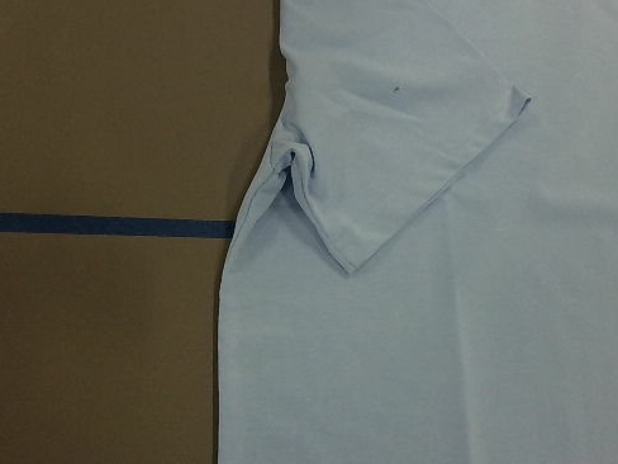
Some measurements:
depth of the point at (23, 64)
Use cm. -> The camera is 32.9 cm from the point at (23, 64).
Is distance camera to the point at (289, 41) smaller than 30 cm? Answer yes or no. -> no
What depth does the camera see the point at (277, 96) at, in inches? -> About 14.4 in from the camera.
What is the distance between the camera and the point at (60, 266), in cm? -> Estimated at 30.5 cm.
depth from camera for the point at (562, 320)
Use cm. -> Close to 37.1 cm.
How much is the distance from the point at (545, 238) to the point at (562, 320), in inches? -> My estimate is 2.1 in.
